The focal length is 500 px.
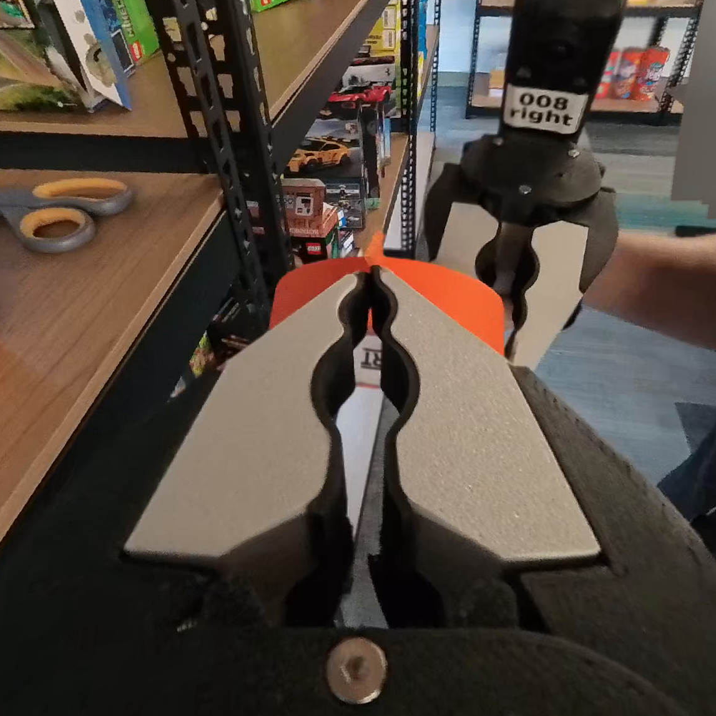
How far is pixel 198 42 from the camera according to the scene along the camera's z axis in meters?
0.308

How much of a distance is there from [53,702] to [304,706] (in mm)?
24

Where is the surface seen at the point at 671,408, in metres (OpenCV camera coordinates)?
(1.027, 0.153, 1.616)

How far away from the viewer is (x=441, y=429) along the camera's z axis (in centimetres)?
8.3

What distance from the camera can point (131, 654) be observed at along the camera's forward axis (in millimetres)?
55

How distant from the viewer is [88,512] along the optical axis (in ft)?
0.241

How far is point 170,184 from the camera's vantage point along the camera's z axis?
38.4 cm

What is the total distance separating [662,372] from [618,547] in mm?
1944

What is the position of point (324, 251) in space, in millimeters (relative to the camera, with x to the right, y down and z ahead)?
(-52, -184, 837)

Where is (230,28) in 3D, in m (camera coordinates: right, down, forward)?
(-0.099, -0.262, 0.380)

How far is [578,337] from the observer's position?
184.4 cm

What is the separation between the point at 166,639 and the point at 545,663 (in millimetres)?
39

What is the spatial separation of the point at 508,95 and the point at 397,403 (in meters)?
0.214

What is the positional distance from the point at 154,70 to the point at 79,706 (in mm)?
682

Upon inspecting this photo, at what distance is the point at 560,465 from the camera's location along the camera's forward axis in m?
0.077

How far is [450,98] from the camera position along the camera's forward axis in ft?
11.343

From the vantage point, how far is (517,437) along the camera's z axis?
82 millimetres
